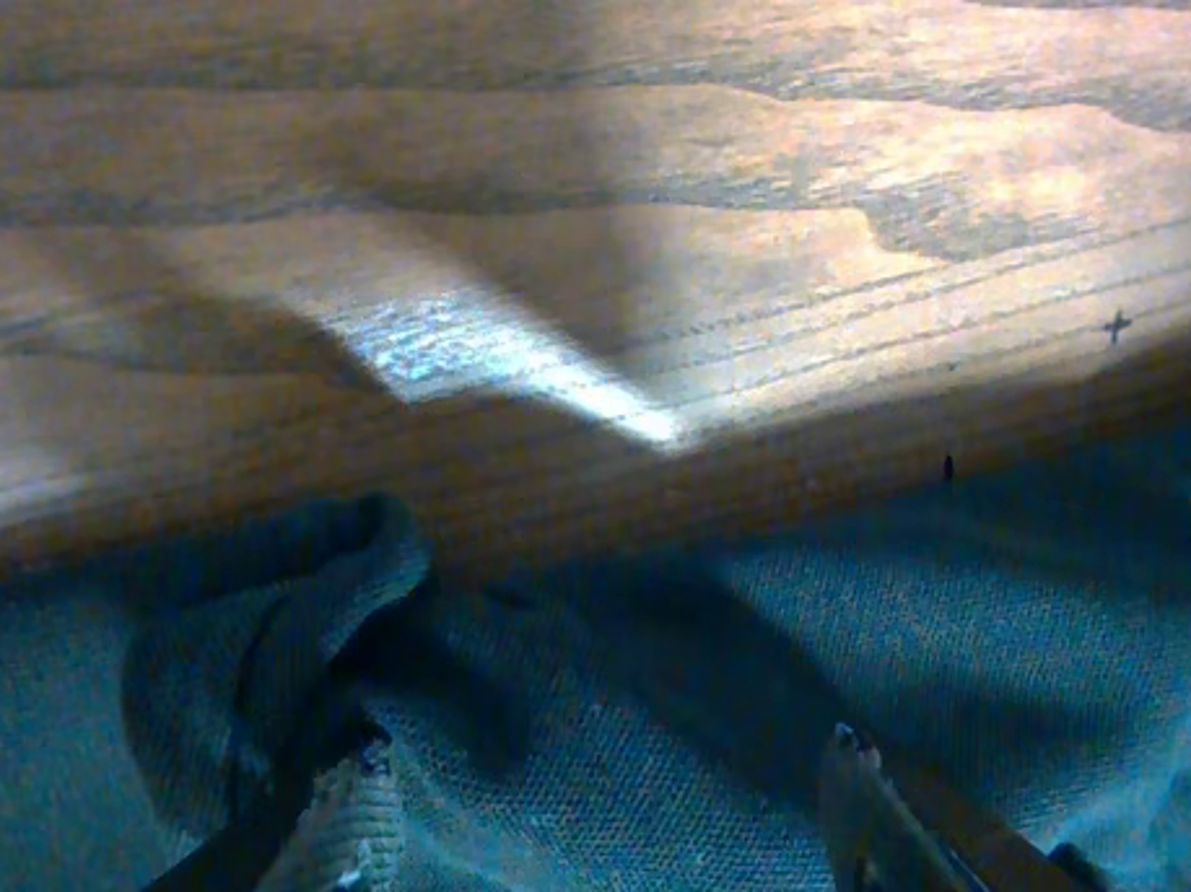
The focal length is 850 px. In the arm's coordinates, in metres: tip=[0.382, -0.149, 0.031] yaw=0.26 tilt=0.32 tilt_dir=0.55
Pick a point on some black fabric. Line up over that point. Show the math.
Black fabric: at (1117, 621)
Spot straight below the gripper: (571, 690)
Error right in the image ≈ 0.091 m
Error up in the image ≈ -0.005 m (as if seen from straight overhead; perspective puts the point's pixel above the landing spot)
Image right, in the arm's axes = (cos(yaw), sin(yaw)) = (cos(0.26), sin(0.26)) = (0.966, 0.257)
Image up, in the arm's axes = (-sin(yaw), cos(yaw)) = (-0.257, 0.966)
Move = error right × image right + error up × image up = 0.091 × (0.966, 0.257) + (-0.005) × (-0.257, 0.966) = (0.089, 0.019) m
Target = tip + move = (0.382, -0.149) + (0.089, 0.019) = (0.471, -0.130) m
Distance to move = √(0.089² + 0.019²) = 0.091 m
Lined up before the move (within 0.02 m)? 0.091 ≥ 0.02, so no
